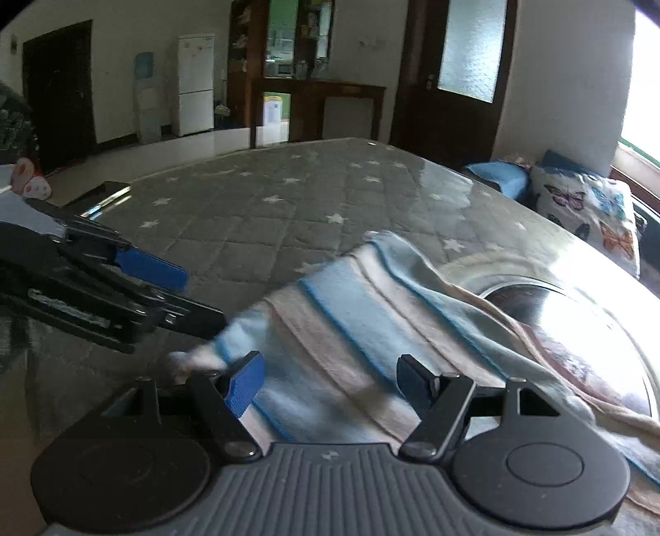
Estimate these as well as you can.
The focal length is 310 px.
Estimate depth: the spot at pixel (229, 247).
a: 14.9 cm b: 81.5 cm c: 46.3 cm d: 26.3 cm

d: 26.3 cm

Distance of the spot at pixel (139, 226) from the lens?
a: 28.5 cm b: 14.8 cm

a: 28.5 cm

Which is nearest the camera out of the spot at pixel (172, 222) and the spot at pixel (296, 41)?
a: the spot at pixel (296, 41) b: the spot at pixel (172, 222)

b: the spot at pixel (172, 222)

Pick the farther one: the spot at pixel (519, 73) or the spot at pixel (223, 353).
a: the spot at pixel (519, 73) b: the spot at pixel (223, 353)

a: the spot at pixel (519, 73)

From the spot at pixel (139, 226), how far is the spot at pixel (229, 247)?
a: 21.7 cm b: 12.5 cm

b: 12.5 cm

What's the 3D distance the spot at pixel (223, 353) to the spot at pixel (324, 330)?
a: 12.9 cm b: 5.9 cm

b: 5.9 cm

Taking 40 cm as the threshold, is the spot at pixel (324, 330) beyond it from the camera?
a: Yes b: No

b: No

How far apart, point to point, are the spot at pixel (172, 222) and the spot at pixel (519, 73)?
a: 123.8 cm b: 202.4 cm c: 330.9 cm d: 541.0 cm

b: 202.4 cm

